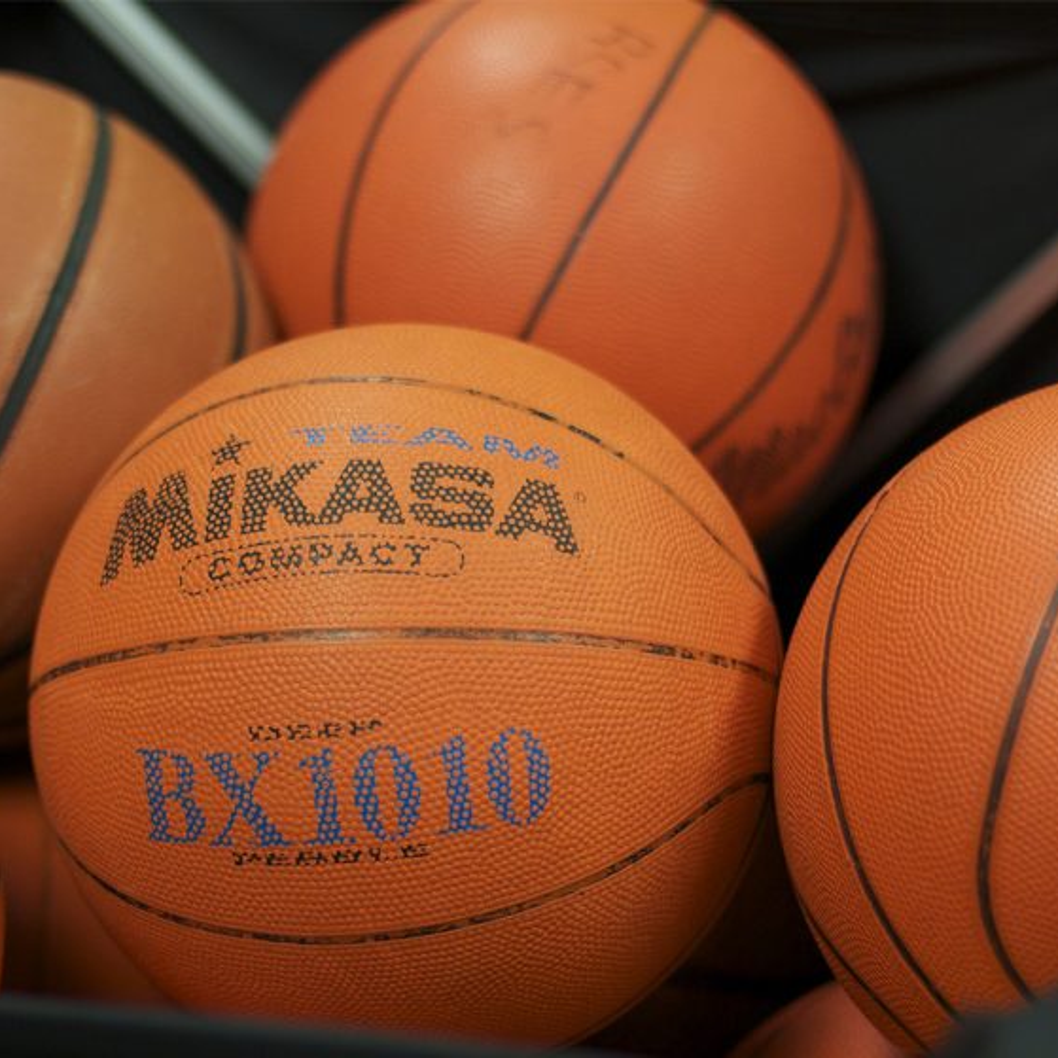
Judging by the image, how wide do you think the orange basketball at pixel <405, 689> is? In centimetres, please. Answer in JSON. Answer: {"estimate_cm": 23.1}
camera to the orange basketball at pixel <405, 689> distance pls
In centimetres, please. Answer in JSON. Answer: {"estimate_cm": 68.7}
